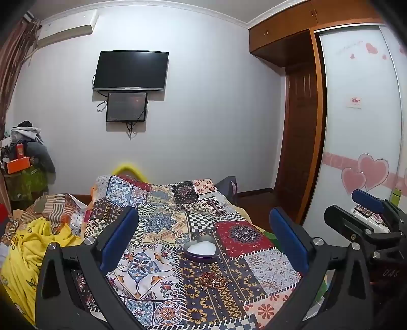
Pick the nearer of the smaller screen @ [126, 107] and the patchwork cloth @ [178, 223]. the patchwork cloth
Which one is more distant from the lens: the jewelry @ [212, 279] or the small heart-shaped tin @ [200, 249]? the small heart-shaped tin
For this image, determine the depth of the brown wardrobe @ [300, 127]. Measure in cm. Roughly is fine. about 171 cm
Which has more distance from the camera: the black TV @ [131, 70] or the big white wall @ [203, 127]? the big white wall
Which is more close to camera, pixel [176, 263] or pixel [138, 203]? pixel [176, 263]
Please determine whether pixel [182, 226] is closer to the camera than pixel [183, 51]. yes
